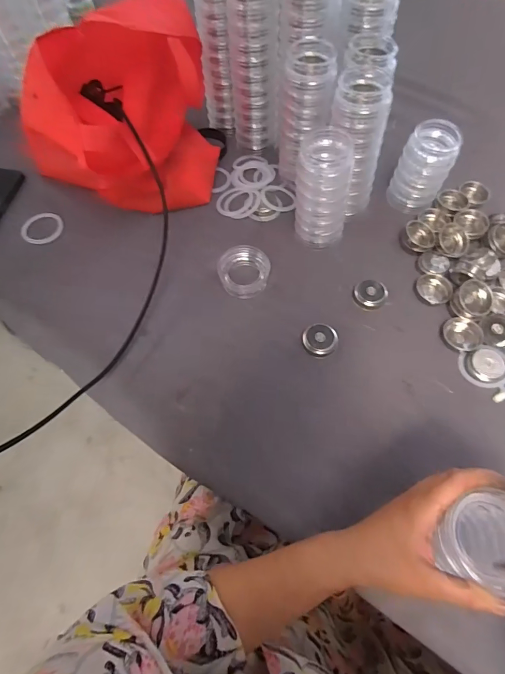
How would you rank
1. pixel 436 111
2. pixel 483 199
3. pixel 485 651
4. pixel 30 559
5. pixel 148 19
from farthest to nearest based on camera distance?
pixel 30 559 > pixel 436 111 > pixel 483 199 > pixel 148 19 > pixel 485 651

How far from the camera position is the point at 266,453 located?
42.5 cm

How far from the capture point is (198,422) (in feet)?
1.434

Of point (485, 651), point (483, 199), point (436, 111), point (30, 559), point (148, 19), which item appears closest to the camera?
point (485, 651)

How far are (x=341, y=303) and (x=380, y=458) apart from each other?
201 millimetres

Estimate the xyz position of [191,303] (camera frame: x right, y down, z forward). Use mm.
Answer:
(-81, -46, 502)

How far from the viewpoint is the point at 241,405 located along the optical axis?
447 millimetres

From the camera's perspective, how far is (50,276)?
1.785ft

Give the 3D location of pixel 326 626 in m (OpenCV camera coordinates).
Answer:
(0.090, 0.351, 0.467)

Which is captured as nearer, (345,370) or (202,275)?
(345,370)

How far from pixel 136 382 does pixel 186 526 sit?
0.198 m

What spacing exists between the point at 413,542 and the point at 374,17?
2.019ft

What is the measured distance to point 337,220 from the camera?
0.516 meters

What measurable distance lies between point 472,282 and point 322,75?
1.062 feet

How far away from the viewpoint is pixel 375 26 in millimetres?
493

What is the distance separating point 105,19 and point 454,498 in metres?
0.559

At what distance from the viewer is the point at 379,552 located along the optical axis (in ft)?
0.972

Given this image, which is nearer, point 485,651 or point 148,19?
point 485,651

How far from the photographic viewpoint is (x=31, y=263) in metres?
0.555

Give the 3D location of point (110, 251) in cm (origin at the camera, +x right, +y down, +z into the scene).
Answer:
(-20.9, -12.7, 55.2)

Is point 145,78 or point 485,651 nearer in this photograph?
point 485,651

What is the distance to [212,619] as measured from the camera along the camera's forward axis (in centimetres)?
30.4

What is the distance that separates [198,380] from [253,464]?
4.56 inches
